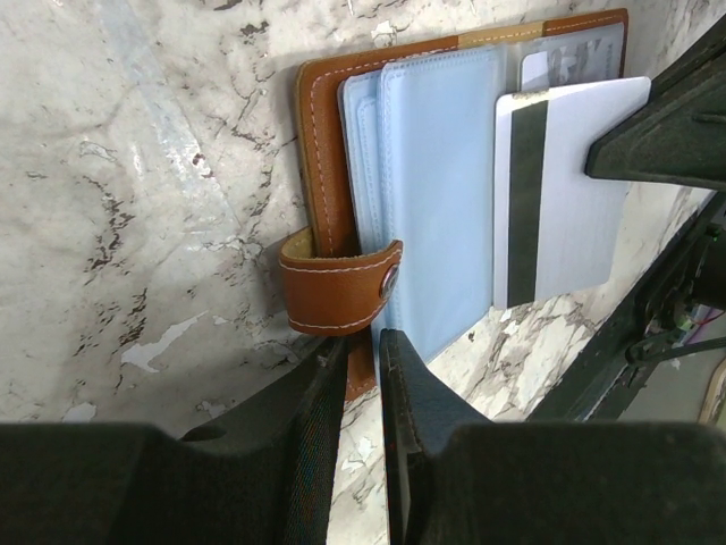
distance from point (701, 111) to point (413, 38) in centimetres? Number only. 10.1
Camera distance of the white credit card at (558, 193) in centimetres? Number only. 17.9
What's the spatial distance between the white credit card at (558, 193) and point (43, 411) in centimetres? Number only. 16.8
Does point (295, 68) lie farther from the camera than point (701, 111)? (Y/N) N
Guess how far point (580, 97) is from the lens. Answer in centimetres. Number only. 16.0
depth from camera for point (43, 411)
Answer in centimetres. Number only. 10.4
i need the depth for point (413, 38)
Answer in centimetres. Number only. 13.9
